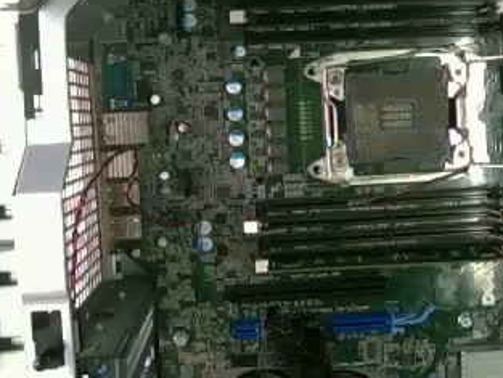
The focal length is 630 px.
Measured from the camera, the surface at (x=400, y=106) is 0.353 m away.
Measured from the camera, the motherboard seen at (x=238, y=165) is 0.351 m away.
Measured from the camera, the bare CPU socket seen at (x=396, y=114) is 0.354 m away.
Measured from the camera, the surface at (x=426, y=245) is 0.362 m away.
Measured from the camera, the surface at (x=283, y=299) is 0.365 m away.
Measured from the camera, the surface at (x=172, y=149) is 0.357 m away.
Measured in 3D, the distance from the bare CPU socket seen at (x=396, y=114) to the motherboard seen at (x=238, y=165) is 0.093 m.
